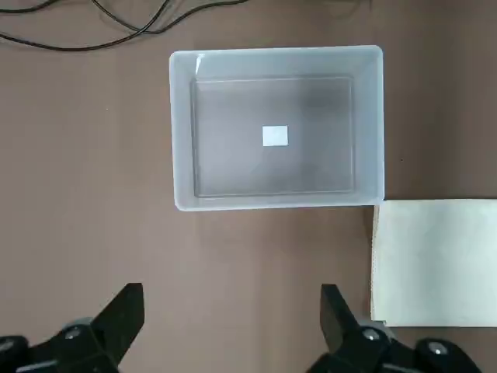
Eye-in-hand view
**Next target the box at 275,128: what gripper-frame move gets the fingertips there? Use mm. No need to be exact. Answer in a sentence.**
In the tool frame, the box at 275,128 is offset from the fingertips by 48 millimetres to the right, 114 millimetres up and 421 millimetres forward.

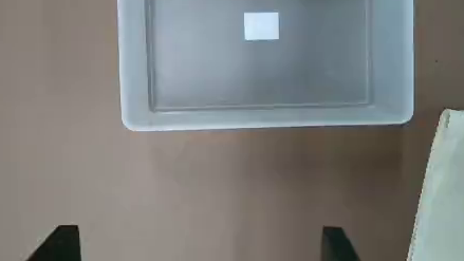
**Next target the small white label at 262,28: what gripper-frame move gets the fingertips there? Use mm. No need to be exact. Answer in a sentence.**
In the tool frame, the small white label at 262,28 is offset from the fingertips by 52 millimetres to the right, 96 millimetres up and 409 millimetres forward.

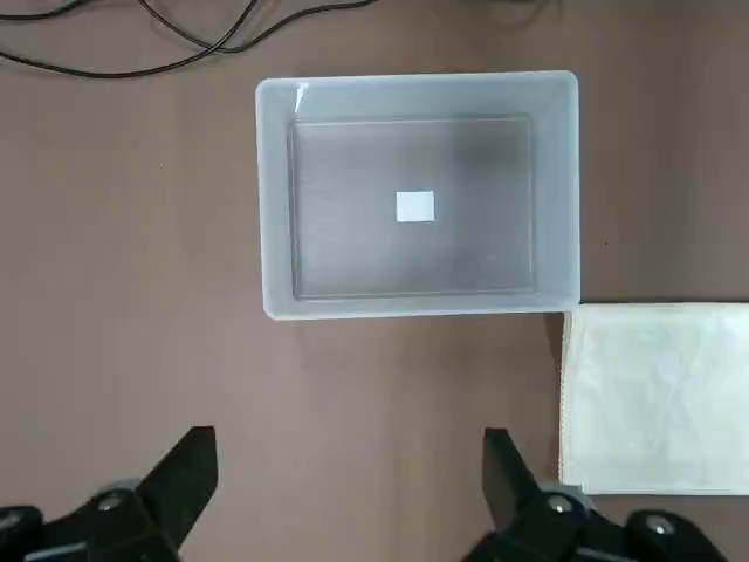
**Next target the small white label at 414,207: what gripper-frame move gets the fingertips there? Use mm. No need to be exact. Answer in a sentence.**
In the tool frame, the small white label at 414,207 is offset from the fingertips by 48 millimetres to the right, 96 millimetres up and 419 millimetres forward.

